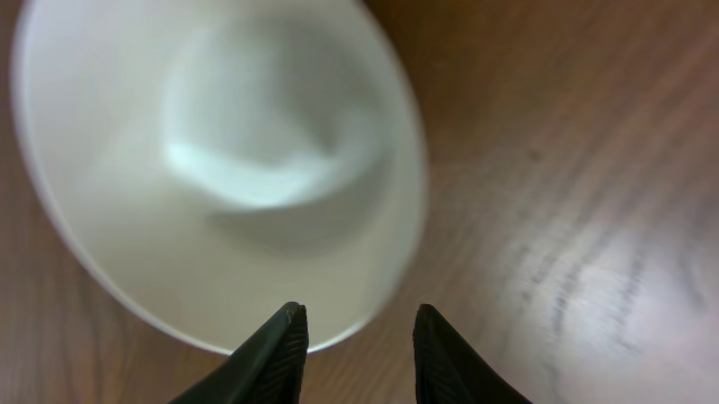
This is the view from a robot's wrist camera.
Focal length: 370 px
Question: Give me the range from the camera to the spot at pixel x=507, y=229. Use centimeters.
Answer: 12.5 cm

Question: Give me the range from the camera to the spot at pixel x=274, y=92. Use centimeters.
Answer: 12.9 cm

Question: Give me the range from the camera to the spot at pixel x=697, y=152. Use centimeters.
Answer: 10.3 cm

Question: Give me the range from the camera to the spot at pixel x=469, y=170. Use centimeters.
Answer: 12.2 cm

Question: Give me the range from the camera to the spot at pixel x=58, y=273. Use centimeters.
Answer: 20.0 cm

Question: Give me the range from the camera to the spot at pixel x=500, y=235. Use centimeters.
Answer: 12.6 cm

